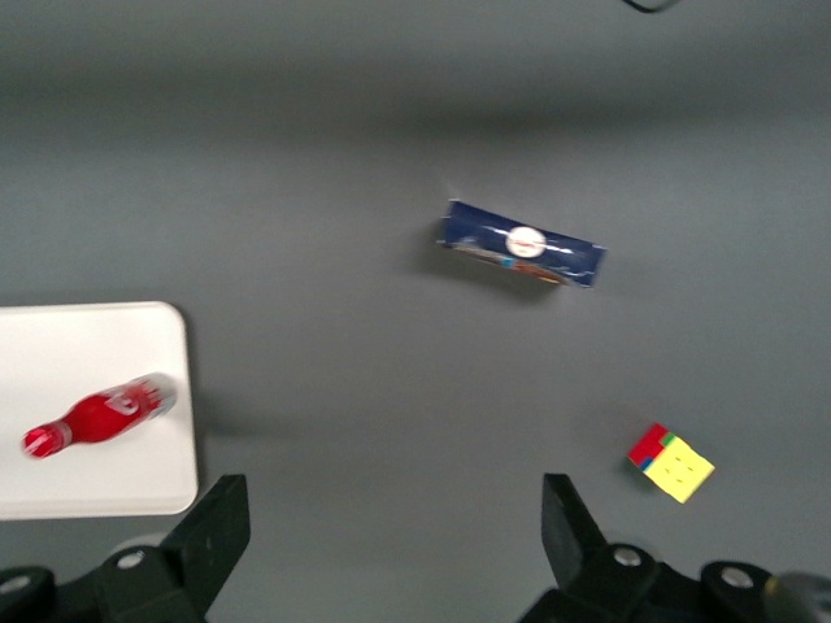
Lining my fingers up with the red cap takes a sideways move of 33 centimetres left.
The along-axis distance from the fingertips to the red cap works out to 28 centimetres.
